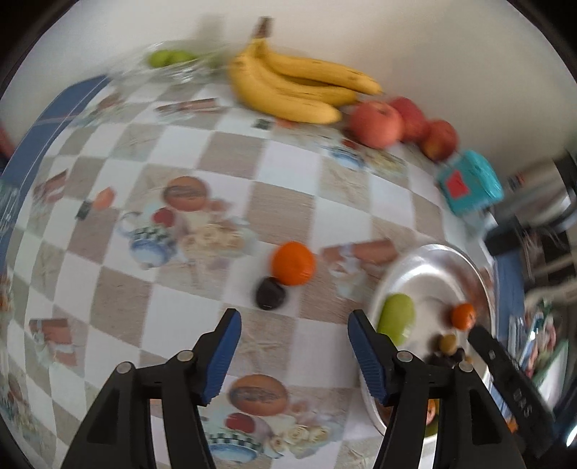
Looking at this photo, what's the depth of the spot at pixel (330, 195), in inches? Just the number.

9

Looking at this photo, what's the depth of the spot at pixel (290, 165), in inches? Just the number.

9

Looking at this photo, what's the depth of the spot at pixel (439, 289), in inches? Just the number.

9

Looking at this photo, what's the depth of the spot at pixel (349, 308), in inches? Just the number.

8

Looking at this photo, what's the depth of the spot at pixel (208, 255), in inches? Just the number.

7

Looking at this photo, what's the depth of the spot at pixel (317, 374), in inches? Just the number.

7

